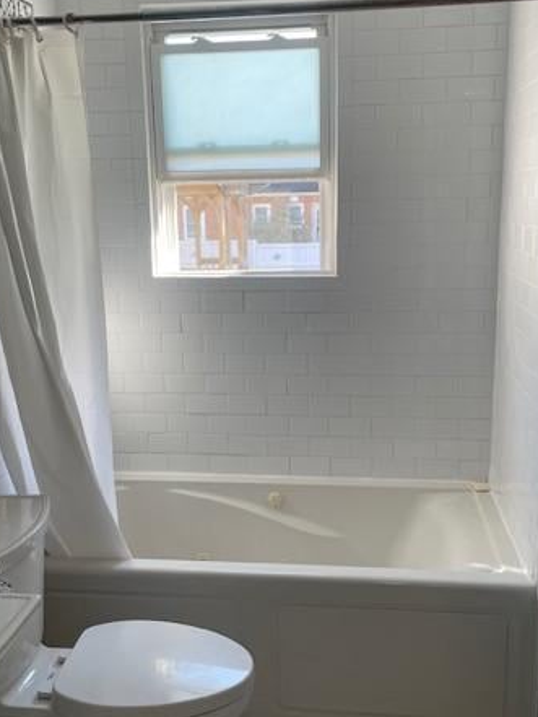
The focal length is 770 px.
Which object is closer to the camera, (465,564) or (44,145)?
(44,145)

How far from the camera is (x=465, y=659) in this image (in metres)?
2.22

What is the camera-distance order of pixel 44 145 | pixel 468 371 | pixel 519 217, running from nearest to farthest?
pixel 44 145 < pixel 519 217 < pixel 468 371

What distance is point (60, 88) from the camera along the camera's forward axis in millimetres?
2196

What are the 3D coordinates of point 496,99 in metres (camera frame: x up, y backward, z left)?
(0.97, -2.91, -0.85)

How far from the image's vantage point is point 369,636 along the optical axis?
7.38 feet

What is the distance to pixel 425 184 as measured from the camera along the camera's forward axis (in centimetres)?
300

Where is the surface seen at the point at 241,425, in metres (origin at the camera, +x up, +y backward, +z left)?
(-0.28, -3.27, 0.12)

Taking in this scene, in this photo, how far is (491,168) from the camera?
2.96 metres

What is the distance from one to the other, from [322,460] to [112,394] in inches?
37.1

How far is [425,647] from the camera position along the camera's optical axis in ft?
7.33

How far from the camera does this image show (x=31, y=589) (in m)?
2.01

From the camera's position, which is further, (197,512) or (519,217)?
(197,512)

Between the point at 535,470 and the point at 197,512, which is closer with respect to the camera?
the point at 535,470

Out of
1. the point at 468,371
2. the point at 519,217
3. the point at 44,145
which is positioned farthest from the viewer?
the point at 468,371

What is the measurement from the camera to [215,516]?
126 inches

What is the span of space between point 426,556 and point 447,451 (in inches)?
19.0

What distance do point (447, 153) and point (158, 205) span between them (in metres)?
1.17

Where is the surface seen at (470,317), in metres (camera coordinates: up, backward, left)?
(0.16, -3.07, -0.80)

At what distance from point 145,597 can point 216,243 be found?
1491 millimetres

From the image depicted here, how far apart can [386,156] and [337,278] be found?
502 millimetres

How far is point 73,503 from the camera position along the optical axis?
2.30 meters

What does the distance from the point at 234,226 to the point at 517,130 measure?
1.15 m
